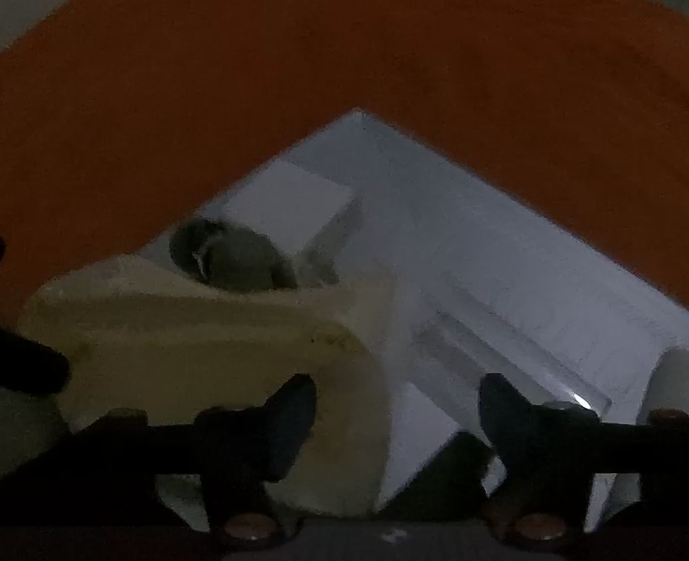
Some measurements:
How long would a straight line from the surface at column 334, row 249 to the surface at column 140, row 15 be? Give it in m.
0.622
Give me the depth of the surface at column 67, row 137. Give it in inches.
18.1
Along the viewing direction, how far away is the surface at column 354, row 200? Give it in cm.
26.6
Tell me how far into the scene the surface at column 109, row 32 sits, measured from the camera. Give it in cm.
62.4
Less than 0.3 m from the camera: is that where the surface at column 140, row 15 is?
No.
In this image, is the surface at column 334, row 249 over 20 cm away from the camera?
Yes.
